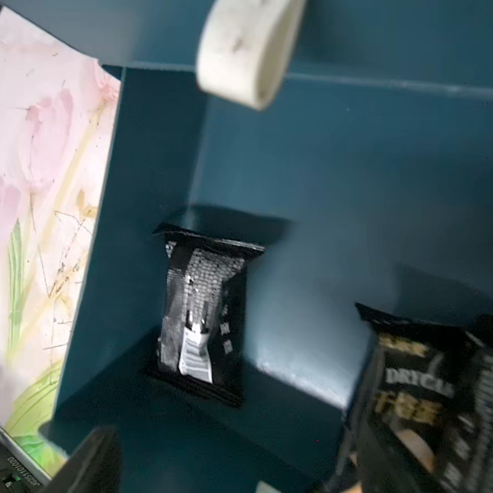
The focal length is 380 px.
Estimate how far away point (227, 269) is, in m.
0.190
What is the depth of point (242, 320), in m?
0.201
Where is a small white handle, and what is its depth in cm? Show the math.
Location: (253, 20)
Opposite edges: (209, 13), (296, 37)
Span in pixels = √((296 - 209)² + (37 - 13)²) = 90 px
Actual span ≈ 1.5 cm
Depth = focal length · actual span / span in pixels = 380 · 1.5 / 90 = 6.3 cm
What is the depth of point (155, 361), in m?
0.219
